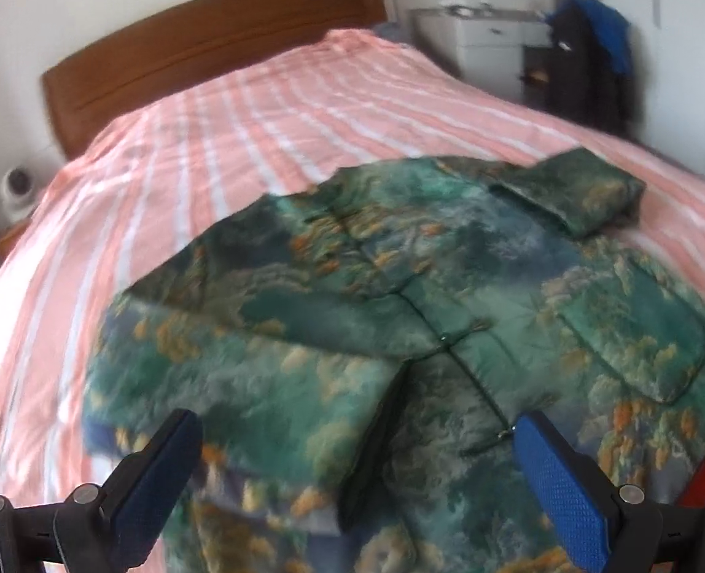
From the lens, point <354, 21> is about 1.852 meters away.
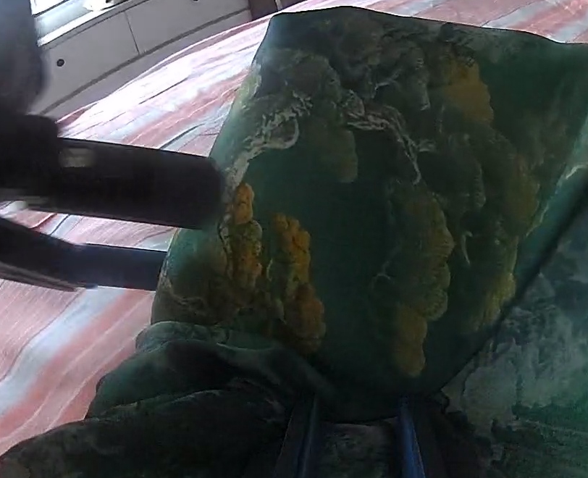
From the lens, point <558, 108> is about 0.110 meters away.
